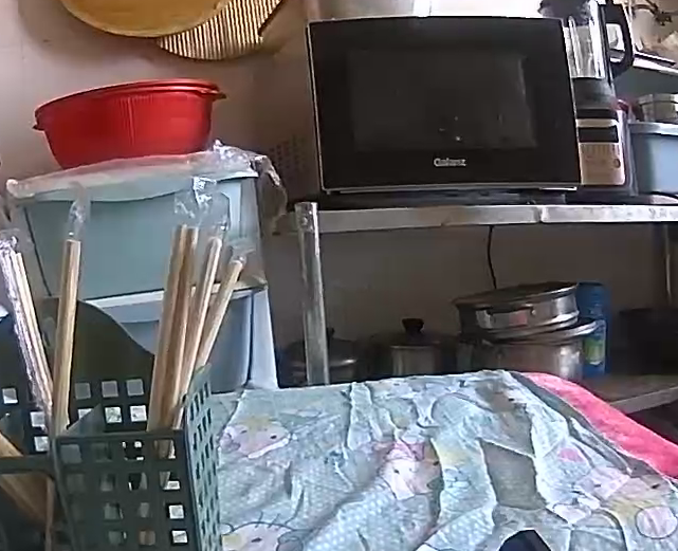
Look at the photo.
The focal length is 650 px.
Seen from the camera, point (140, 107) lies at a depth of 84 centimetres.
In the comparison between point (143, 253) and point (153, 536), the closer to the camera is point (153, 536).
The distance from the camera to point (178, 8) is 112 centimetres.
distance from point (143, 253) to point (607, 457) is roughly 62 centimetres
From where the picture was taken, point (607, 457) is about 45 centimetres away.
